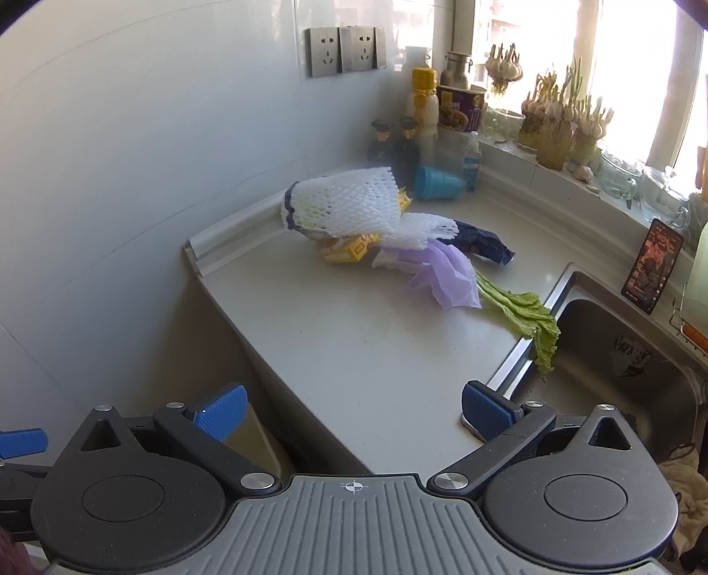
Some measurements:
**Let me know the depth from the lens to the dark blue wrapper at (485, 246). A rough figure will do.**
19 in

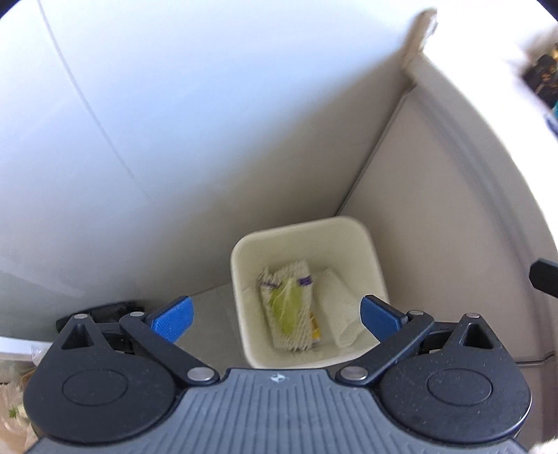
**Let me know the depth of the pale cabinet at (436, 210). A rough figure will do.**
10 in

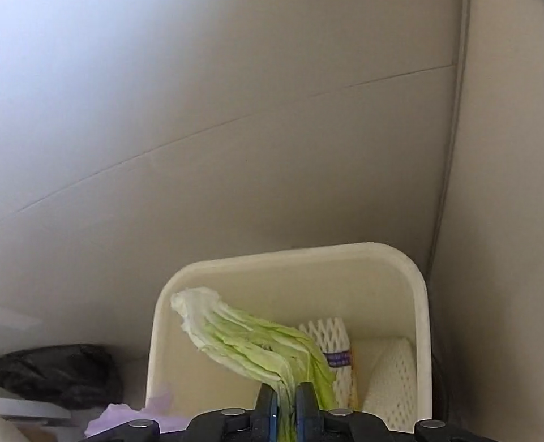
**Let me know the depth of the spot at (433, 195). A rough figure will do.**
13 in

